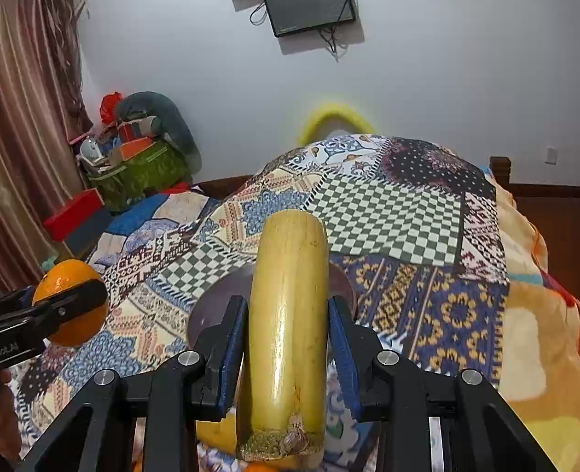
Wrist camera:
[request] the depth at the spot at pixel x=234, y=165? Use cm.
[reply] 169.0 centimeters.
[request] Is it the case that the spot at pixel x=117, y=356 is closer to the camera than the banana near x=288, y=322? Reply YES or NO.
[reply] NO.
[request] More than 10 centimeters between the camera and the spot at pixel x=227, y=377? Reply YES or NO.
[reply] NO.
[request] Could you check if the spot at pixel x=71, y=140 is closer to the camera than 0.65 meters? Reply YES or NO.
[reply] NO.
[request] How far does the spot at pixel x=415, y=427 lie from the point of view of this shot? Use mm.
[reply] 49 millimeters.
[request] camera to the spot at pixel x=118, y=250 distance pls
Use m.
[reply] 0.873 meters.
